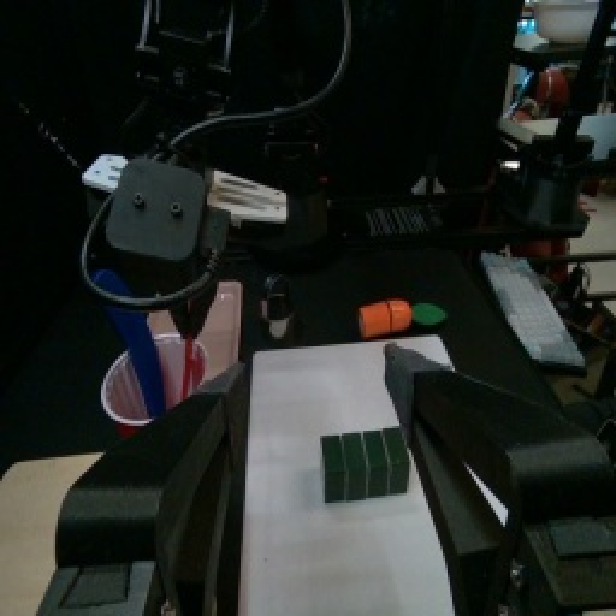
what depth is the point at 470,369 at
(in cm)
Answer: 51.3
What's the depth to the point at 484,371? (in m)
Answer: 0.510
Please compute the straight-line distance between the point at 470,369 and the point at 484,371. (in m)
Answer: 0.019
